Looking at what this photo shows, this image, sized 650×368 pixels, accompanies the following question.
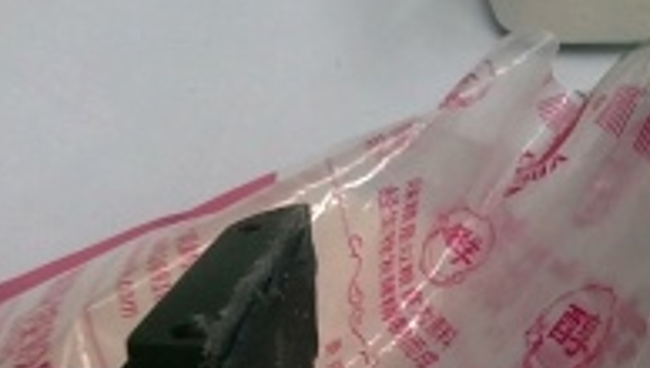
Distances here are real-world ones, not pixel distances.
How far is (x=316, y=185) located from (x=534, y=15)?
10.2cm

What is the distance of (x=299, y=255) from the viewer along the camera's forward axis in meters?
0.097

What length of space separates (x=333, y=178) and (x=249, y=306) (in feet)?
0.473

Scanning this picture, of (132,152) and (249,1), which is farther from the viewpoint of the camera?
(249,1)

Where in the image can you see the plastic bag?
[504,362]

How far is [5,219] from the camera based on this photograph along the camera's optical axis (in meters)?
0.224

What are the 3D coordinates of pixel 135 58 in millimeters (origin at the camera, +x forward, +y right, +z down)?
(262, -61, -42)

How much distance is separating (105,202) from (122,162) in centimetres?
1.5

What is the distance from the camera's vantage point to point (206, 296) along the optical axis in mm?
80

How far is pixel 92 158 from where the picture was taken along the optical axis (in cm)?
23.7

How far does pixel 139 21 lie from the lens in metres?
0.272

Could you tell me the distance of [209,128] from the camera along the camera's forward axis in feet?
0.800

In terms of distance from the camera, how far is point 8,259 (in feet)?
0.711

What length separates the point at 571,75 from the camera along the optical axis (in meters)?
0.257

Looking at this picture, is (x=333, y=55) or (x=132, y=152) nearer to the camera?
(x=132, y=152)

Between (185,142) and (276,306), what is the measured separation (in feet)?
0.527

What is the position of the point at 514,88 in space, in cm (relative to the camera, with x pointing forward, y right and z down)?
(24.7, 6.6, -3.3)
